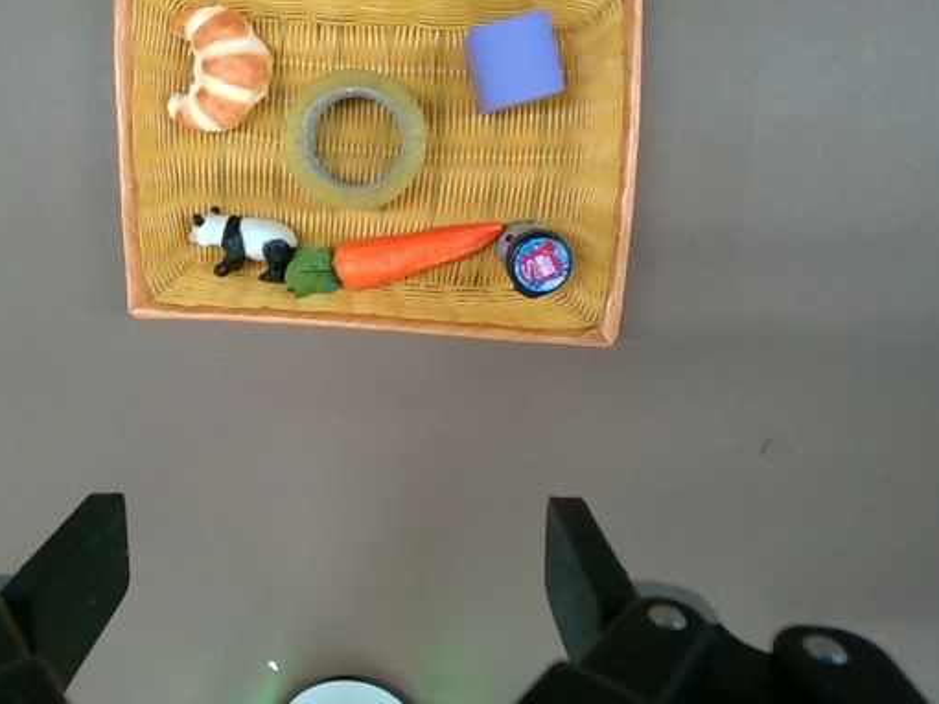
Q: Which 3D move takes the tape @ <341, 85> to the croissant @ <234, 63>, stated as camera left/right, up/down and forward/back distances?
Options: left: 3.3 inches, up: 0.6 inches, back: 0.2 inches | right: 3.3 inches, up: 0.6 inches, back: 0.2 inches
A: left: 3.3 inches, up: 0.6 inches, back: 0.2 inches
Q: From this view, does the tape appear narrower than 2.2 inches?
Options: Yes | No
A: No
